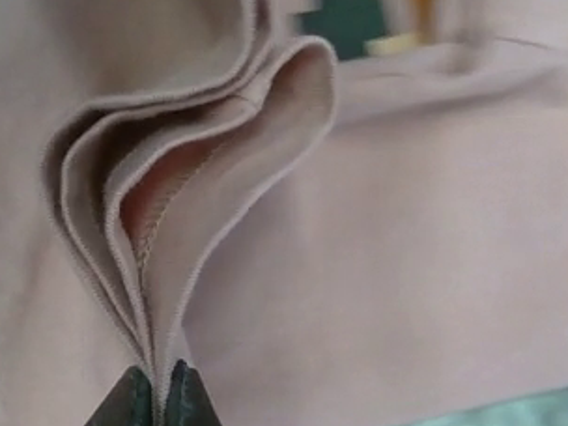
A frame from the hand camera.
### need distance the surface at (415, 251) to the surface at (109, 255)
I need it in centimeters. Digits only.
11.7

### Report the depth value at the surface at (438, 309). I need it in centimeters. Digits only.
22.9

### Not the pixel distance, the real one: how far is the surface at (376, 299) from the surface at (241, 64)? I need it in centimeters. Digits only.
11.7

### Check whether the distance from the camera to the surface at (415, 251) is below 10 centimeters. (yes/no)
No

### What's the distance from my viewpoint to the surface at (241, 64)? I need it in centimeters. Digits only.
12.6

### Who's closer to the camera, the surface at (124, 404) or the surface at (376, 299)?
surface at (124, 404)

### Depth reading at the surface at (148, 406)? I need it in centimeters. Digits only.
11.5

